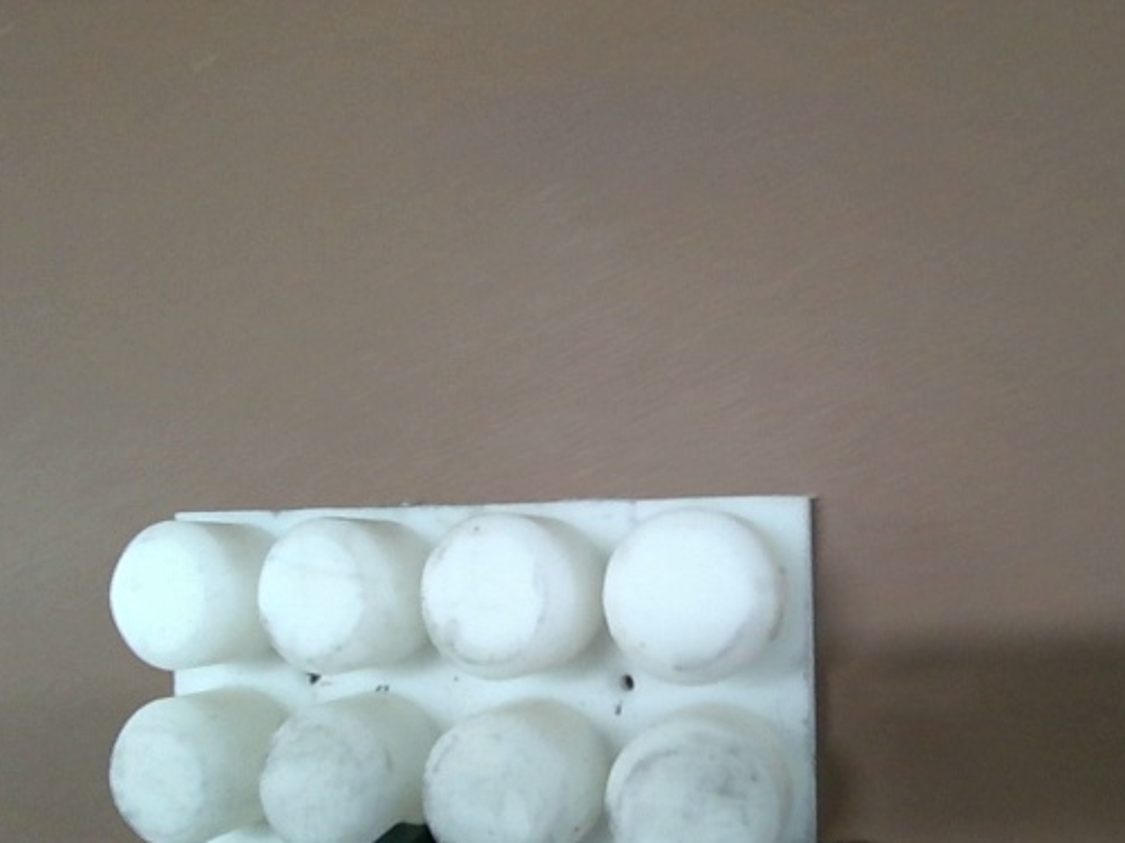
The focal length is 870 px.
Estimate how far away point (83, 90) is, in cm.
19.2
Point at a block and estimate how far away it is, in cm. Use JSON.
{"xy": [571, 685], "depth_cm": 15.2}
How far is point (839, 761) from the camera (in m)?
0.146
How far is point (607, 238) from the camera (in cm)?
15.9
